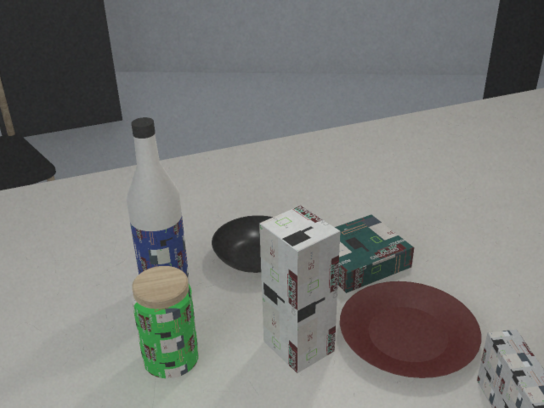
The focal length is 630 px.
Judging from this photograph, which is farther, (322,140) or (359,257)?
(322,140)

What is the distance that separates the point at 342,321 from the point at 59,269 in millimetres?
488

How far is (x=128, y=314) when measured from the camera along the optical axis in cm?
95.4

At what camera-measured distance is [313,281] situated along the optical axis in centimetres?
78.4

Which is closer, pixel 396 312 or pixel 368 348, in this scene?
pixel 368 348

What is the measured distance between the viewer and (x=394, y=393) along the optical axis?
822 mm

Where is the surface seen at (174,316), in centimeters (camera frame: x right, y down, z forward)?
(-12.3, 14.2, 78.7)

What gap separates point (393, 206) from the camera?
119.7cm

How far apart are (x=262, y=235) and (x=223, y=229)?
300mm

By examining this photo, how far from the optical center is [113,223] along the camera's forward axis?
45.89 inches

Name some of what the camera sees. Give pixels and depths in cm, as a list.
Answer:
- bottle [154, 206]: 86.0 cm
- box [299, 286]: 77.1 cm
- jar [165, 321]: 78.5 cm

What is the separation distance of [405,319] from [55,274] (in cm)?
57.2

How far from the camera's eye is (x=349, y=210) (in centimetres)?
119.0

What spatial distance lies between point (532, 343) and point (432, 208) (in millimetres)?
356

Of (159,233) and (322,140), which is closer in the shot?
(159,233)

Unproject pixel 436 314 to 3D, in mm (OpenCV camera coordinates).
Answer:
(243, 164, 937)

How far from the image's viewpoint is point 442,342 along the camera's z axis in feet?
2.93

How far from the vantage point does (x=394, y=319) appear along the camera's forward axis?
0.93 meters
